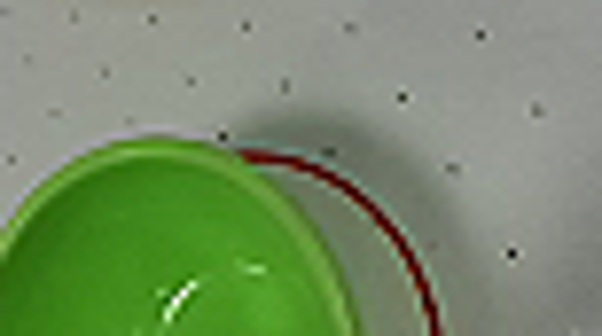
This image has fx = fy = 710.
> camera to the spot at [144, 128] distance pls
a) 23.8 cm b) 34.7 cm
a
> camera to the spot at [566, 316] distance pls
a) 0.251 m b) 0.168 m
b
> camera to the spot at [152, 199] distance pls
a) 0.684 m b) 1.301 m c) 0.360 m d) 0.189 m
d
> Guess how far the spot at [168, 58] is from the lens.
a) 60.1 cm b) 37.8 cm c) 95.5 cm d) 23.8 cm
d
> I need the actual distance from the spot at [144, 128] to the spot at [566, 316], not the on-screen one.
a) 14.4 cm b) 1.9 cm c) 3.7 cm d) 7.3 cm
a
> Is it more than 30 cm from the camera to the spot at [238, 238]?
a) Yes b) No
b
